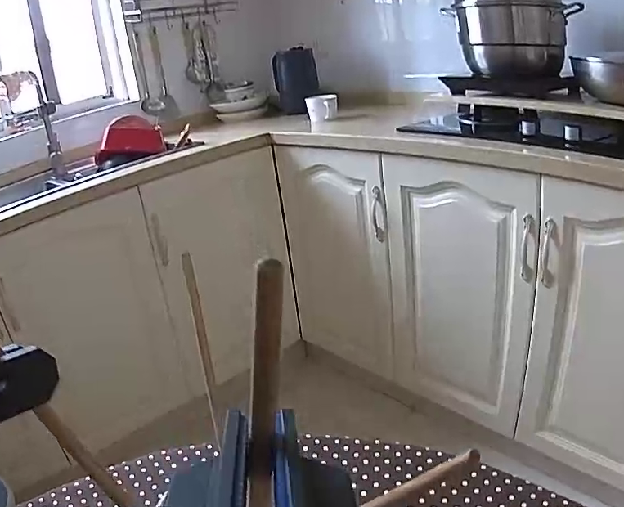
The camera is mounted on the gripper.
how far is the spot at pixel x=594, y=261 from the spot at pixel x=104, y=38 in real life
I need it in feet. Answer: about 6 ft
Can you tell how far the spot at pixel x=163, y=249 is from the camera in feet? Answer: about 4 ft
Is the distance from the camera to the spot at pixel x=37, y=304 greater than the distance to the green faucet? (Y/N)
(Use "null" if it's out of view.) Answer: null
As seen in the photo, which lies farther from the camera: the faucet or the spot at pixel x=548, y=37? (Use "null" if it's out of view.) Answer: the faucet
